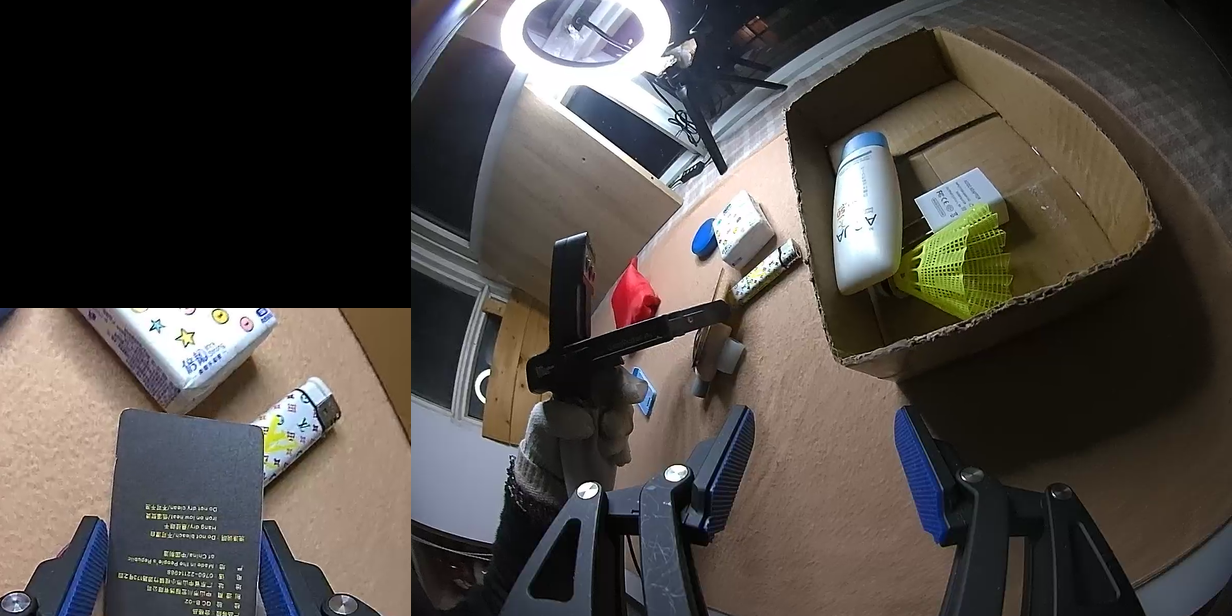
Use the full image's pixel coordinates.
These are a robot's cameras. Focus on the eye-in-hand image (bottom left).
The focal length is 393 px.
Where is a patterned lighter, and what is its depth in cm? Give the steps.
Pixel: (294, 429)
Opposite edges: (271, 407), (308, 450)
Span in the image = √((308 − 271)² + (450 − 407)²) = 57 px
Real span ≈ 2.3 cm
Distance = focal length × real span ÷ span in the image = 393 × 2.3 ÷ 57 = 15.9 cm
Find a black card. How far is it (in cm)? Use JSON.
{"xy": [187, 498], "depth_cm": 11.6}
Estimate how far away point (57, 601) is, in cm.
7.7
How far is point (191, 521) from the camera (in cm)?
11.4
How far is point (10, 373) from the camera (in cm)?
13.1
